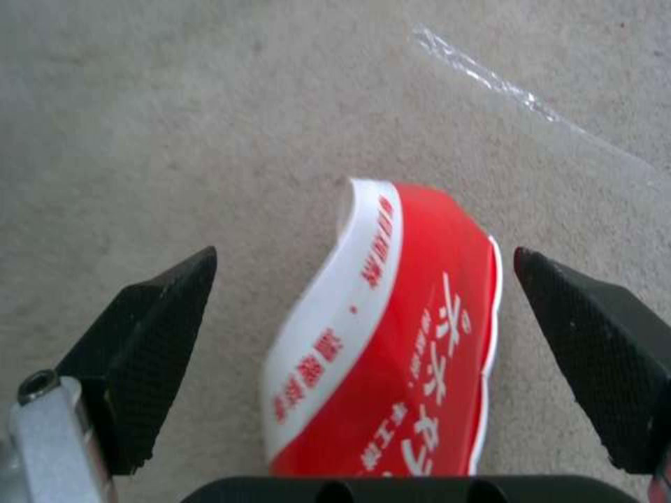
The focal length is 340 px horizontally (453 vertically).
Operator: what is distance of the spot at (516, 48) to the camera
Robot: Around 28.3 cm.
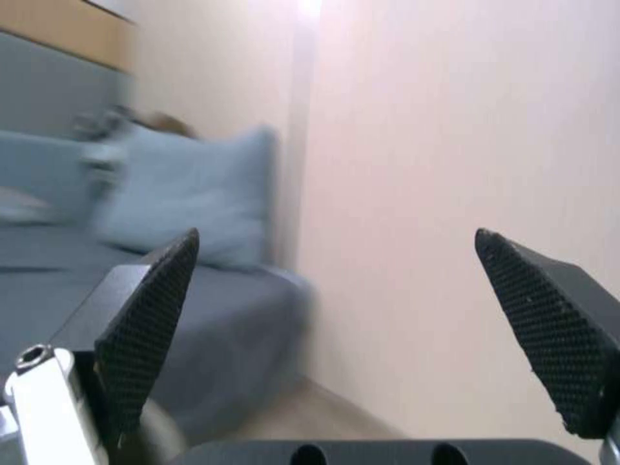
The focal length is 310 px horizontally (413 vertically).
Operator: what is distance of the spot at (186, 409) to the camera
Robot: Around 65.7 cm.
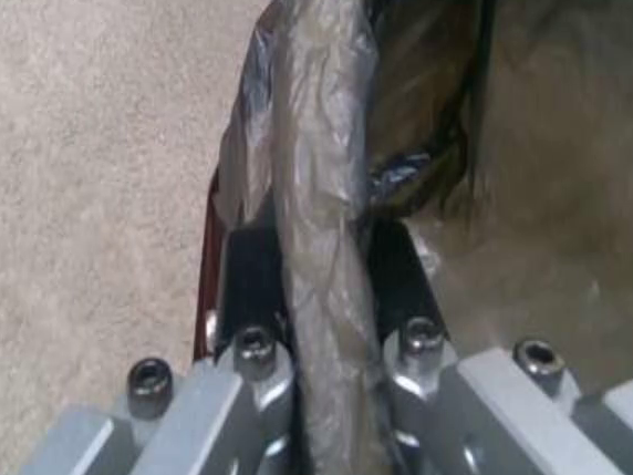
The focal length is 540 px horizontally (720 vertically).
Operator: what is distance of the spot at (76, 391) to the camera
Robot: Around 28.4 cm.
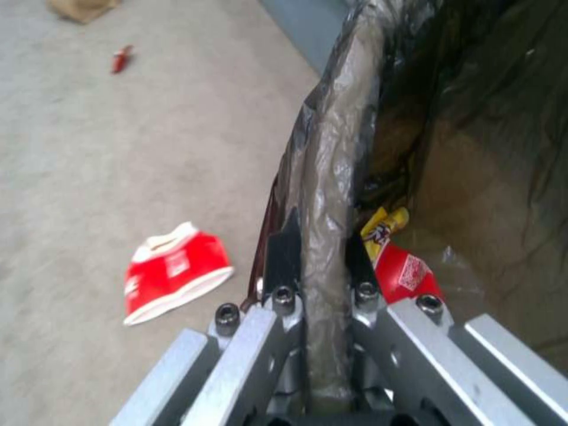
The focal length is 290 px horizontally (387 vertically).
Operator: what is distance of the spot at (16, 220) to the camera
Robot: Around 43.3 cm.
